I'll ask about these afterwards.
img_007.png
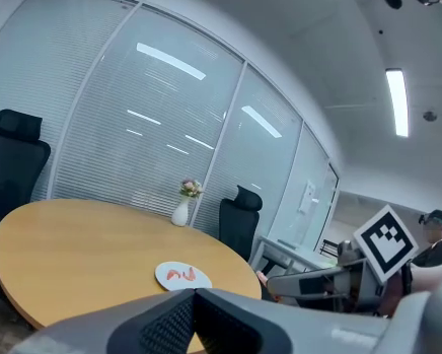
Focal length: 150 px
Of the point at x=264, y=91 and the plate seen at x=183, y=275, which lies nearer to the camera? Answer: The plate seen at x=183, y=275
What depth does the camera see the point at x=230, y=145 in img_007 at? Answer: Approximately 1.35 m
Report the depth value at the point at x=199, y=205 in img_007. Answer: Approximately 1.21 m
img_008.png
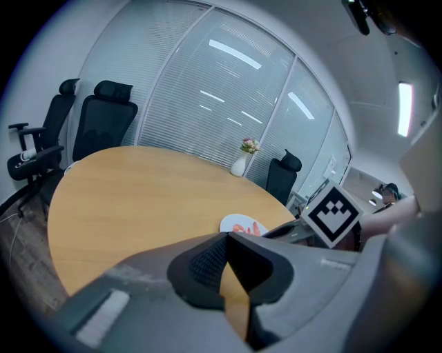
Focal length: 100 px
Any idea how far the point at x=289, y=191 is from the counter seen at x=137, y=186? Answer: Approximately 1.31 m
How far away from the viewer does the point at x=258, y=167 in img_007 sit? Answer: Approximately 1.56 m
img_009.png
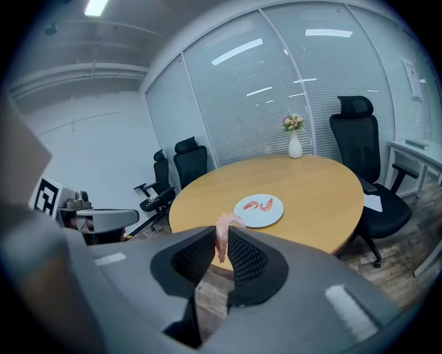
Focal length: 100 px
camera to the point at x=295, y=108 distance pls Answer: Approximately 0.68 m
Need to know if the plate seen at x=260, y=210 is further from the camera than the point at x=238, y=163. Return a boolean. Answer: False
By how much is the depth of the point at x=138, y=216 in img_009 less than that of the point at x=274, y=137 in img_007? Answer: 1.52 m
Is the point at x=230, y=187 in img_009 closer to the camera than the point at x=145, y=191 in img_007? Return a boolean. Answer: True
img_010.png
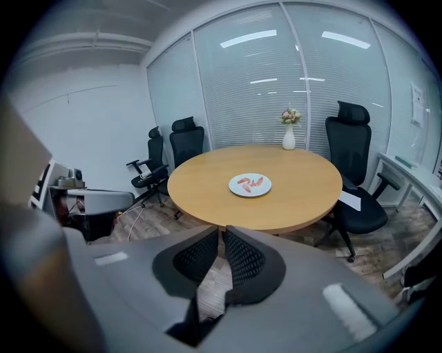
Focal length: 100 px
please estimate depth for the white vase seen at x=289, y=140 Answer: Approximately 0.69 m
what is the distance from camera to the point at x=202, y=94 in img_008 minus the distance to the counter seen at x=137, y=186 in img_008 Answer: Approximately 0.48 m
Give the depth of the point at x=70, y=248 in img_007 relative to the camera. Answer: Approximately 0.23 m
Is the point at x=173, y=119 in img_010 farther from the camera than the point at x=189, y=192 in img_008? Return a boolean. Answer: True
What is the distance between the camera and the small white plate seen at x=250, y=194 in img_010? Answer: Approximately 0.31 m
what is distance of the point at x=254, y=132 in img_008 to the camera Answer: Approximately 0.93 m
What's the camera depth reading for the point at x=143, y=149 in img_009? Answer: Approximately 1.56 m
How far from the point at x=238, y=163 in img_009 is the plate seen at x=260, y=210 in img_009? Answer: Approximately 0.69 m
